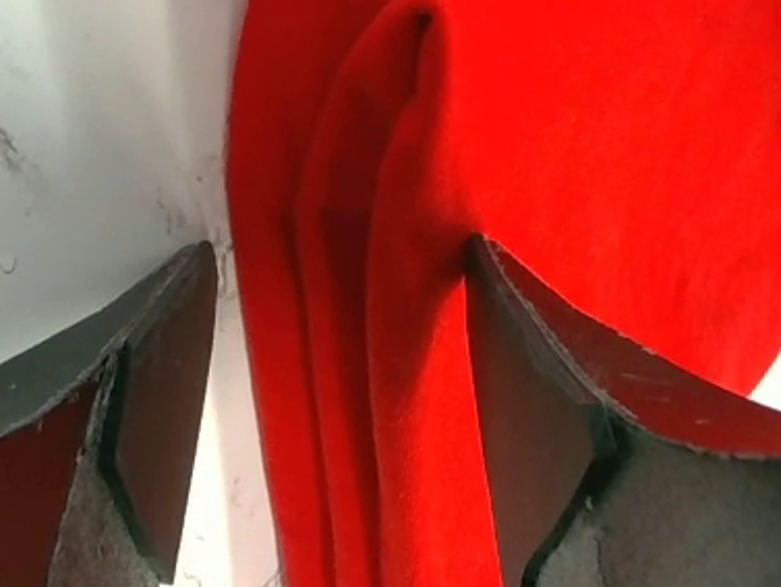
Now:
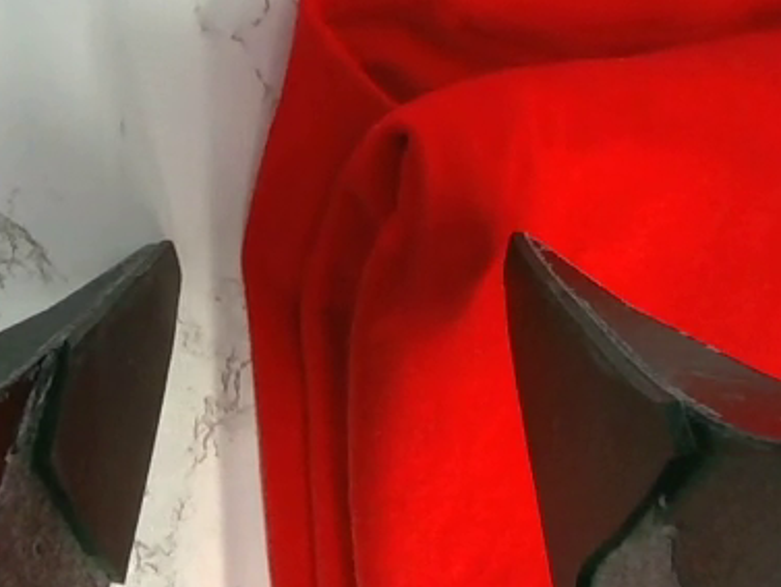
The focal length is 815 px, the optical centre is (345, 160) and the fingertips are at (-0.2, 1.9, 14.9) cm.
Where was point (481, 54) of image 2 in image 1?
out of view
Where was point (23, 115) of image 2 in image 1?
out of view
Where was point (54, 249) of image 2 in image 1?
[20, 135]
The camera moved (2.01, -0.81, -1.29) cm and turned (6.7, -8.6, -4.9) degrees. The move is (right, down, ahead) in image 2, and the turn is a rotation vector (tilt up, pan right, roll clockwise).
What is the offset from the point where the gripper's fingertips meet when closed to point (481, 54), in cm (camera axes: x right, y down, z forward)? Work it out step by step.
Same point in image 1: out of view, so can't triangulate
Depth by eye ≈ 17.4 cm
Right of the camera = (x - centre x) * depth / focal length = (481 - 345) * 17.4 / 815 = 2.9 cm
Down from the camera = (y - centre y) * depth / focal length = (54 - 160) * 17.4 / 815 = -2.3 cm
Offset = (right, down, depth) - fingertips = (2.9, -2.3, 17.4) - (-0.2, 1.9, 14.9) = (3.1, -4.2, 2.5) cm
Between the fingers? no
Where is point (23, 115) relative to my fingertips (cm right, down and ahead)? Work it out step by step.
Same point in image 1: out of view, so can't triangulate
Depth by eye ≈ 13.3 cm
Right of the camera = (x - centre x) * depth / focal length = (23 - 345) * 13.3 / 815 = -5.3 cm
Down from the camera = (y - centre y) * depth / focal length = (115 - 160) * 13.3 / 815 = -0.7 cm
Offset = (right, down, depth) - fingertips = (-5.3, -0.7, 13.3) - (-0.2, 1.9, 14.9) = (-5.1, -2.6, -1.6) cm
Between the fingers? no
